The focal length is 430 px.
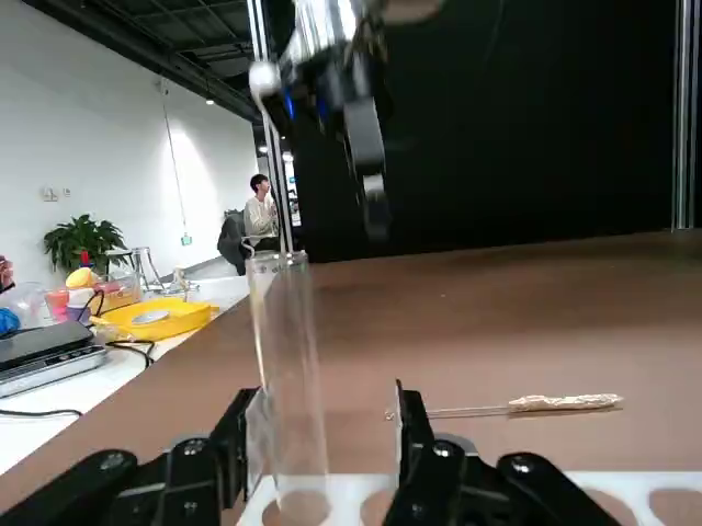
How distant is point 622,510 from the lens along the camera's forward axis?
9.57 inches

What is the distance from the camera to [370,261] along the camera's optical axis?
4.256ft

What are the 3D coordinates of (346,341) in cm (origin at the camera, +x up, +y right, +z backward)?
(-10.1, -0.9, -59.3)

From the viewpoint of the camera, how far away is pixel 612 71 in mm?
1149

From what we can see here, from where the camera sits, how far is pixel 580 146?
1206 mm

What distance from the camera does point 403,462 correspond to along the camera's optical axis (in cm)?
13.0

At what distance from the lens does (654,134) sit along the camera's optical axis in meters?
1.17

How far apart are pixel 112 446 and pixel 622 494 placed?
398 millimetres

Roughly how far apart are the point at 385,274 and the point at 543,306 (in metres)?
0.45

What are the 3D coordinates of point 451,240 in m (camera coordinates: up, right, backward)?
(0.088, 0.304, -1.318)

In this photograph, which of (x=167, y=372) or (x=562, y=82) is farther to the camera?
(x=562, y=82)

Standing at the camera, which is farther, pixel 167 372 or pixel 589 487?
pixel 167 372

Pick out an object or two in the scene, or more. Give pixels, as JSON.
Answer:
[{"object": "clear test tube", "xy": [283, 373]}]

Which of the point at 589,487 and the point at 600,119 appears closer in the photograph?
the point at 589,487

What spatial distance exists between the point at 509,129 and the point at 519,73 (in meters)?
0.15

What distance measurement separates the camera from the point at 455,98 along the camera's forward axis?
1.22 m

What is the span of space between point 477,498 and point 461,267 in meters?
0.95

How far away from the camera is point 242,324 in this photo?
0.73 m
